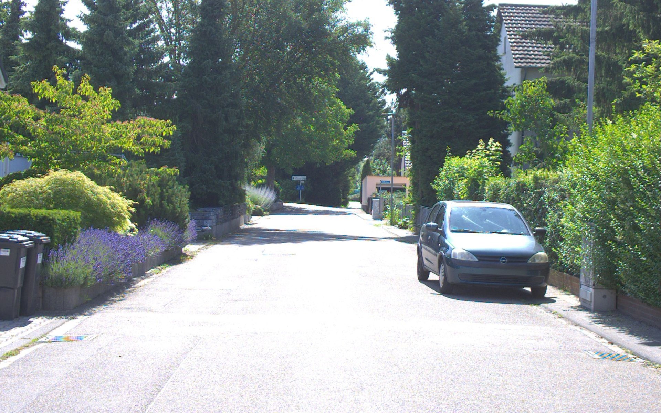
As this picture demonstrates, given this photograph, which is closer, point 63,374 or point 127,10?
point 63,374

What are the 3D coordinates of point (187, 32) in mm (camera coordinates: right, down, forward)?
(-5142, -6171, 43028)

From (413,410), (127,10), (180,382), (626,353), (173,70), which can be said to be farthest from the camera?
(173,70)

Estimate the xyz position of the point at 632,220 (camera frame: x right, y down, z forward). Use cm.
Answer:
(378, 23, 1468)

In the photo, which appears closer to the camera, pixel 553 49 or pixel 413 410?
pixel 413 410

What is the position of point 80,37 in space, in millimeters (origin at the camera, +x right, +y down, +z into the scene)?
(-7734, -5112, 36824)

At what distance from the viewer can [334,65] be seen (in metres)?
45.0

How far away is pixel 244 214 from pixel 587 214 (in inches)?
1153

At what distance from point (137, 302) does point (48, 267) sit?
5.56 feet

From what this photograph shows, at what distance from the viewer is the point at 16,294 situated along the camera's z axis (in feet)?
42.7

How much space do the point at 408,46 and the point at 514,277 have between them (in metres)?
27.6

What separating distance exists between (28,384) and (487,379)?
11.9ft

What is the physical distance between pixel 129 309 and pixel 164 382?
539 cm

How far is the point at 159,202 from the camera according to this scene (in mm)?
23553

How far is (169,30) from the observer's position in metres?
44.2

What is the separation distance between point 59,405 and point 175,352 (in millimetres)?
2659

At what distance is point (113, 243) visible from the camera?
1563cm

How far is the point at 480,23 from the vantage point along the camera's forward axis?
43995 millimetres

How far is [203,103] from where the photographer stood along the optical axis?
128 ft

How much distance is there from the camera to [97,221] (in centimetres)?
1863

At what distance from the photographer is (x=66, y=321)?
13.2m

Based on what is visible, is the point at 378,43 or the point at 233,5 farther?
the point at 378,43

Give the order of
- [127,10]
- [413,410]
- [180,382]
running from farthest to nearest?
1. [127,10]
2. [180,382]
3. [413,410]
